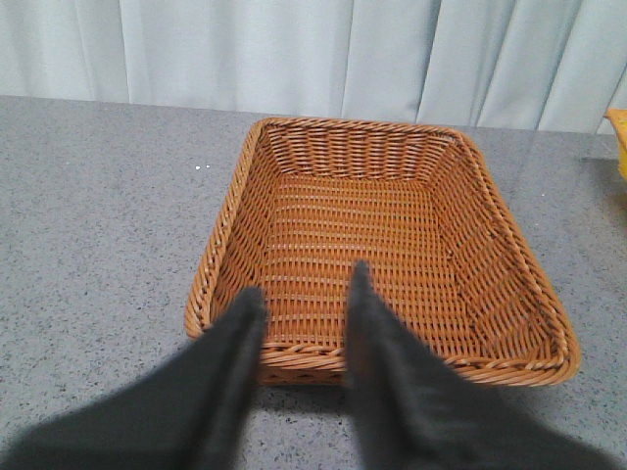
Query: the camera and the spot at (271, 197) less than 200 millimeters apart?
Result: no
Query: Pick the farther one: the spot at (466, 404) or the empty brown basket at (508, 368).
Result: the empty brown basket at (508, 368)
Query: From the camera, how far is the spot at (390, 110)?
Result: 72.3 centimeters
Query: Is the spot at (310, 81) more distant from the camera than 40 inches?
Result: no
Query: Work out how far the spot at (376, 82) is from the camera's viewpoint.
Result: 69.6 centimeters
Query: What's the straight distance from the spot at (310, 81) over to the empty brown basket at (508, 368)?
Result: 52.2 centimeters
